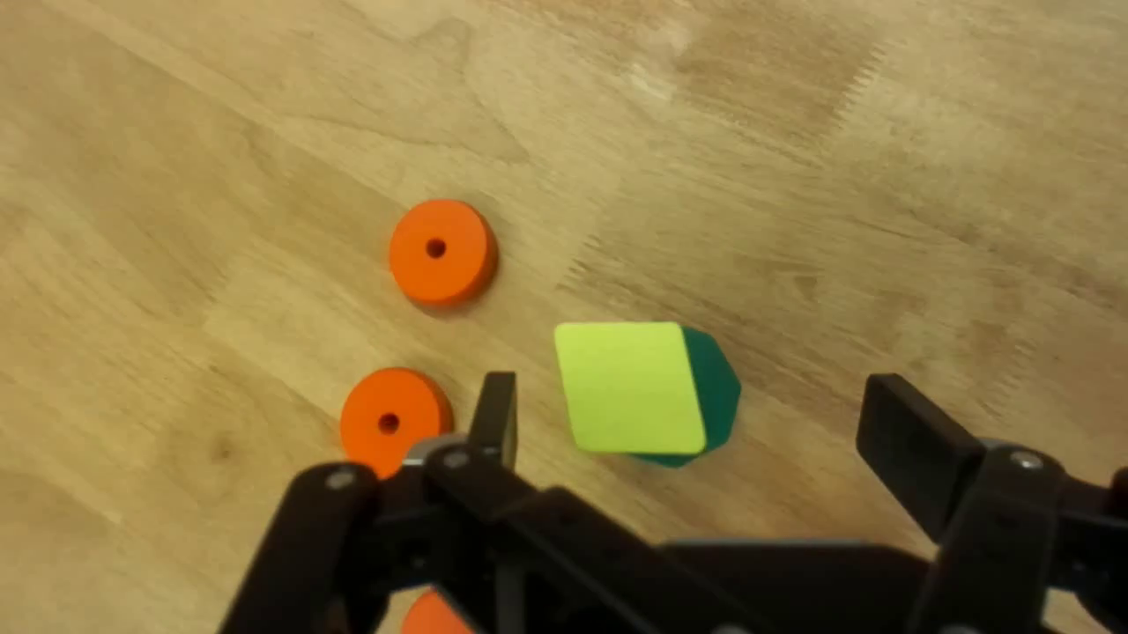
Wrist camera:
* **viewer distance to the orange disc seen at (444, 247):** 224mm.
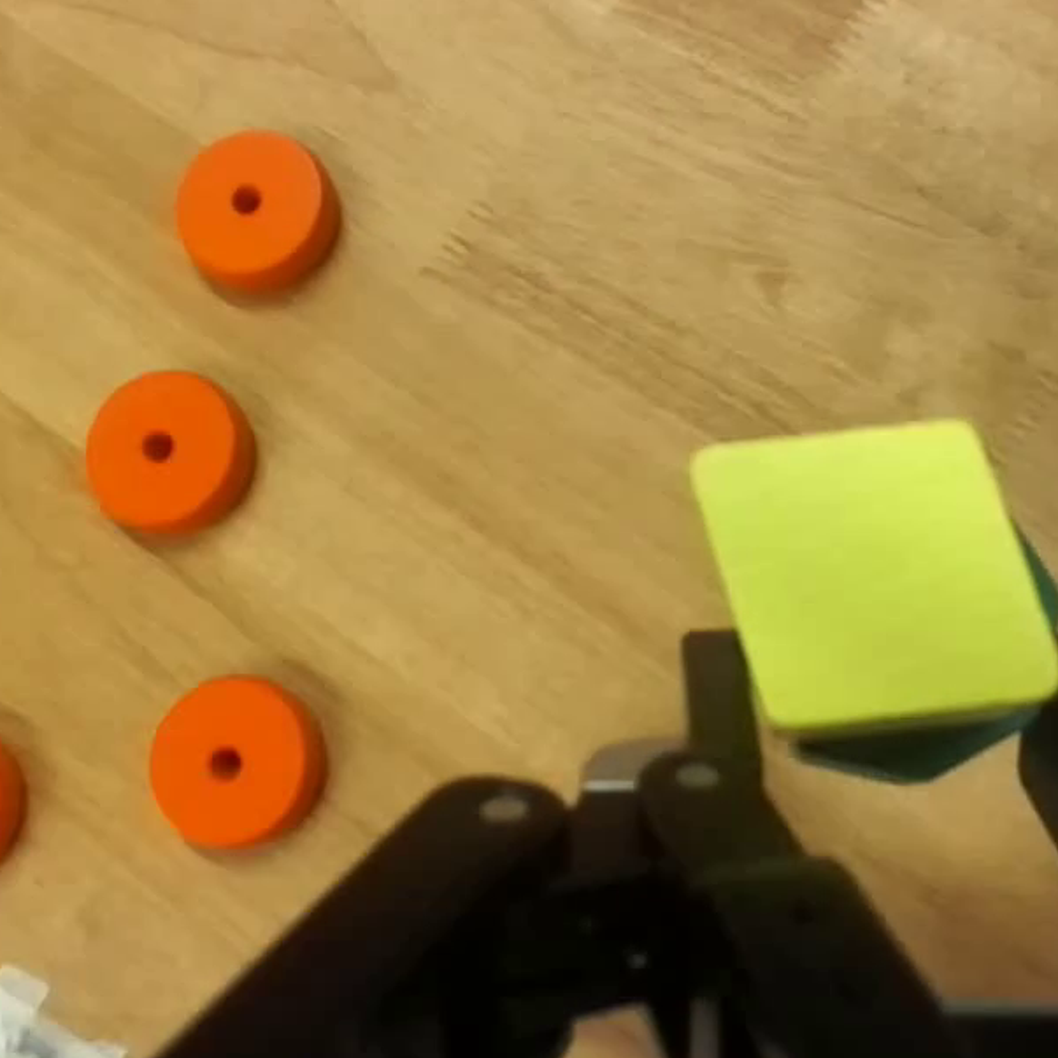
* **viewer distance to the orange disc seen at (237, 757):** 280mm.
